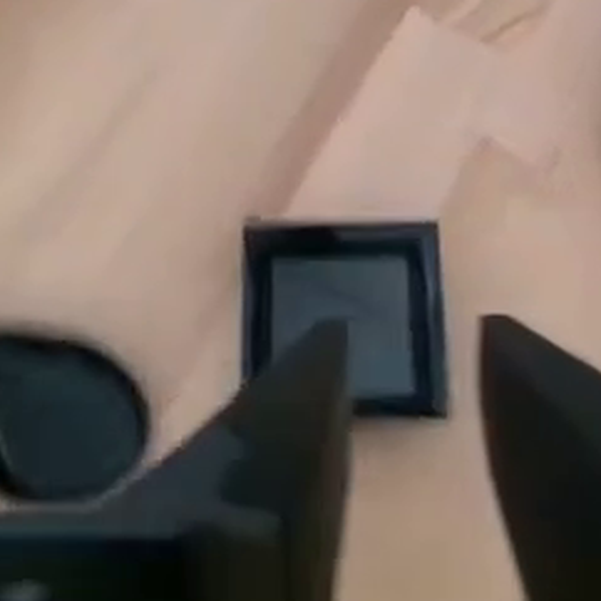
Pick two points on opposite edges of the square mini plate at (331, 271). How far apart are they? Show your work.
Actual size ≈ 6.1 cm
Edge pixels: (244, 320), (443, 320)
Size in the image = 443 − 244 = 199 px
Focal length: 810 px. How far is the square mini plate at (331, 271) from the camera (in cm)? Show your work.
Distance = focal length × actual size ÷ size in the image = 810 × 6.1 ÷ 199 = 24.8 cm
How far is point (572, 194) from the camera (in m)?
0.28
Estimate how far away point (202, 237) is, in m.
0.27
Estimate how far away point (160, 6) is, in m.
0.30
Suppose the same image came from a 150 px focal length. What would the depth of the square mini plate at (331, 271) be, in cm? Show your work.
Distance = focal length × actual size ÷ size in the image = 150 × 6.1 ÷ 199 = 4.6 cm
